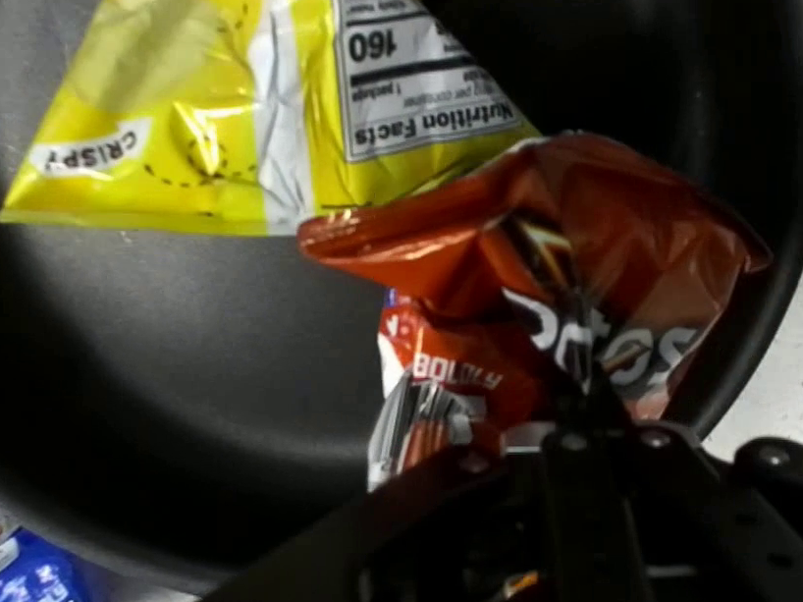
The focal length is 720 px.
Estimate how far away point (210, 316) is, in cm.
26.0
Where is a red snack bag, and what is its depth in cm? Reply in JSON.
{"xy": [565, 263], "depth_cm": 14.7}
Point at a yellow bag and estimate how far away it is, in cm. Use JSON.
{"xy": [264, 106], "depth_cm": 15.3}
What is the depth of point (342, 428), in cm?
27.9
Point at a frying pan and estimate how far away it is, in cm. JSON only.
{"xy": [125, 373], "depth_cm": 26.4}
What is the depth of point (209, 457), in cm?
27.3
